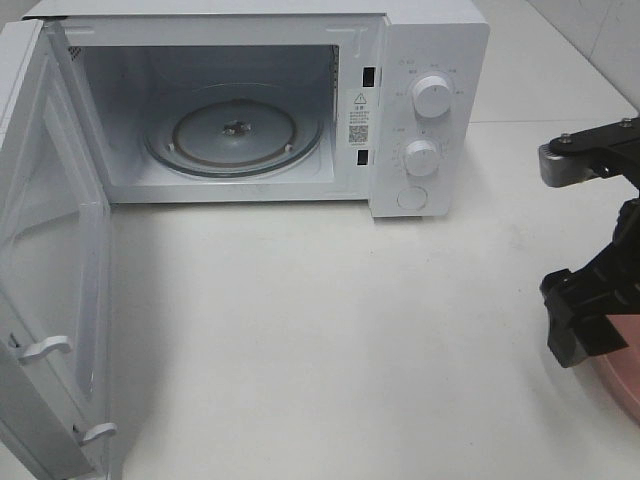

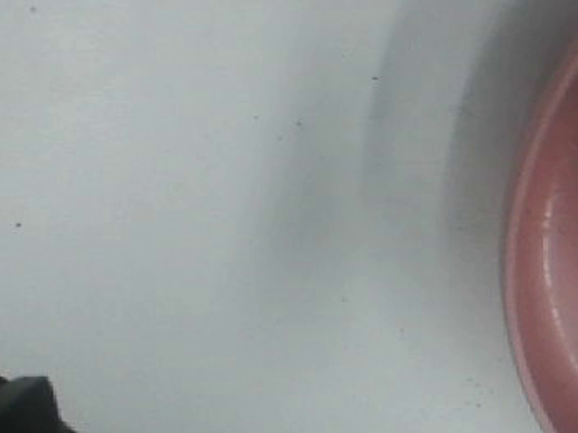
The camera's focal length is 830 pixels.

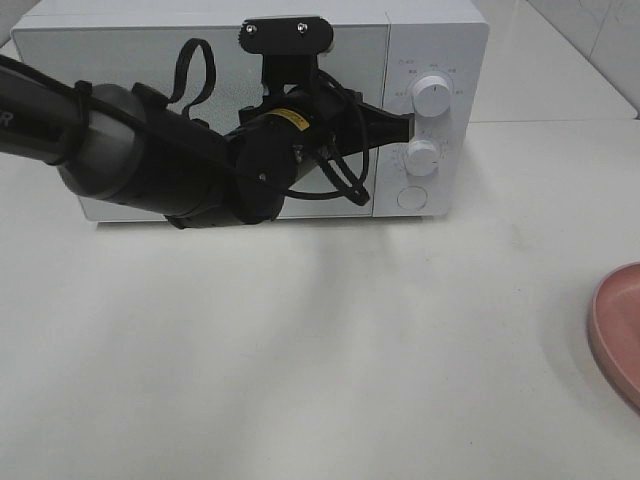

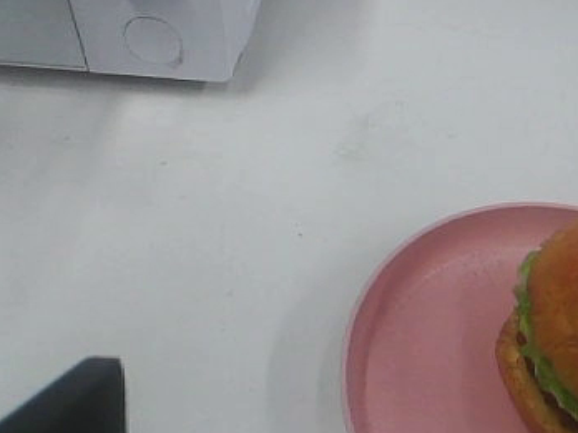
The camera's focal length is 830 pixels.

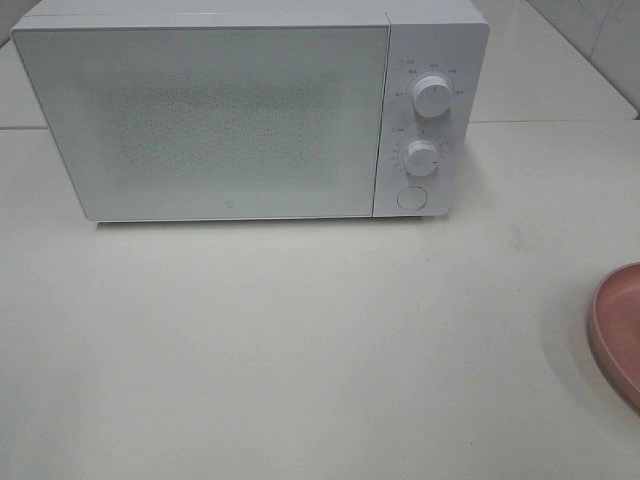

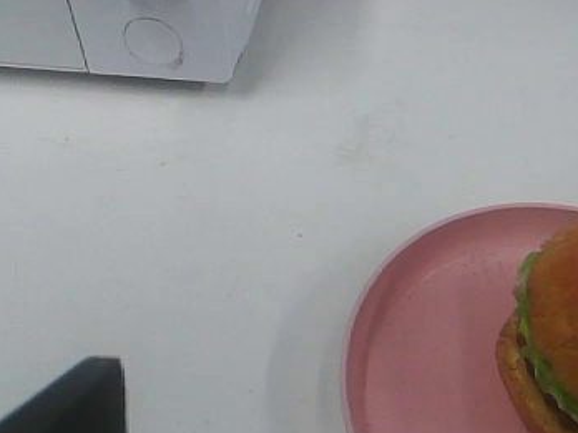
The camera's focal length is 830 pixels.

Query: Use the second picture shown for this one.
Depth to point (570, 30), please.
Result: Around 222 millimetres.
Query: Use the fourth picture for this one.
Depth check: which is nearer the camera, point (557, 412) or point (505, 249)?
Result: Point (557, 412).
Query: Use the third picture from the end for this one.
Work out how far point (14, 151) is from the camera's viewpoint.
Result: Around 518 millimetres.
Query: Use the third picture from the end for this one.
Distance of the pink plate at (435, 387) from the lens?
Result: Around 380 millimetres.
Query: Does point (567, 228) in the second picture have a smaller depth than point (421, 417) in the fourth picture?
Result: Yes.
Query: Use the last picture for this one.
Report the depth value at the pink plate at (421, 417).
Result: Around 371 millimetres.
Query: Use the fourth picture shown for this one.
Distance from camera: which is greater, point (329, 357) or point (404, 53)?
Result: Point (404, 53).
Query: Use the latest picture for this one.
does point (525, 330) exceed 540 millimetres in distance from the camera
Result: No.
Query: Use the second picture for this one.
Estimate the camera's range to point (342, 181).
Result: Around 232 millimetres.
